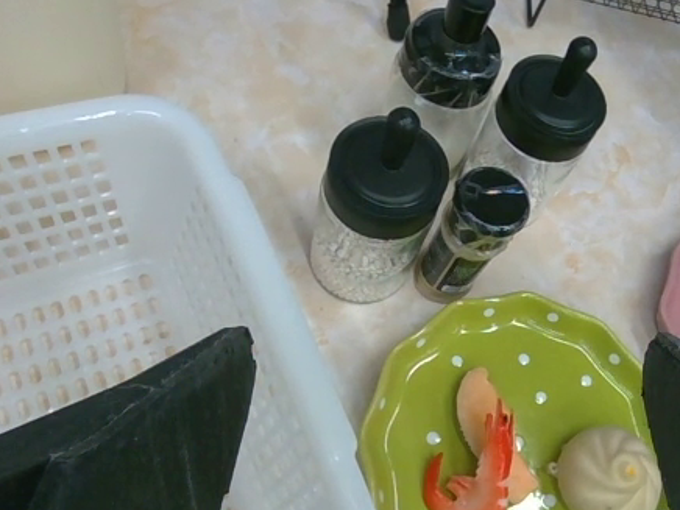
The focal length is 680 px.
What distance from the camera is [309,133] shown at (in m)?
0.478

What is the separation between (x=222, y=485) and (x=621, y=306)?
0.377m

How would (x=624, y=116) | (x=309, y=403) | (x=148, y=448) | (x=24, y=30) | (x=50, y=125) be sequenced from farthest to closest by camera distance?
1. (x=624, y=116)
2. (x=24, y=30)
3. (x=50, y=125)
4. (x=309, y=403)
5. (x=148, y=448)

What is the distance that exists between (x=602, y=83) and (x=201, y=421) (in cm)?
51.0

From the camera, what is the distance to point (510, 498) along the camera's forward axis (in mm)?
358

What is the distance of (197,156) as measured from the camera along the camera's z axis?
0.334 meters

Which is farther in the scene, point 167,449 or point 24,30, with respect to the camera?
point 24,30

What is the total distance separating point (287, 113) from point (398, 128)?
18.7cm

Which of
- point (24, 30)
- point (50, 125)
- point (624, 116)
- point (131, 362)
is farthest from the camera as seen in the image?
point (624, 116)

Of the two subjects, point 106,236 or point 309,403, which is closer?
point 309,403

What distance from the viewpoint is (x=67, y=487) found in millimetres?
82

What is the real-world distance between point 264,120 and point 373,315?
15.9cm

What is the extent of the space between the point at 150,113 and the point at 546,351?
0.265 metres

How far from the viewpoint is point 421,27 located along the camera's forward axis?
1.242 feet

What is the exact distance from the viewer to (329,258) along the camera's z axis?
0.391 m

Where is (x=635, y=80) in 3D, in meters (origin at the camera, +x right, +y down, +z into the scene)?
(0.251, -0.149, 0.544)

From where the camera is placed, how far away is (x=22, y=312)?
0.396 metres

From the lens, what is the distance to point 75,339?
39.3 cm

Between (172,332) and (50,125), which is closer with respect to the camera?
(50,125)

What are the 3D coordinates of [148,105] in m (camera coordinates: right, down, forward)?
(-0.091, -0.072, 0.343)

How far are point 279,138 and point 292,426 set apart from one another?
0.237 m

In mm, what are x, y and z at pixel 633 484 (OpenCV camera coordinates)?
(158, 124, 342)

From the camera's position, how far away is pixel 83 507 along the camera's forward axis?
0.085 m
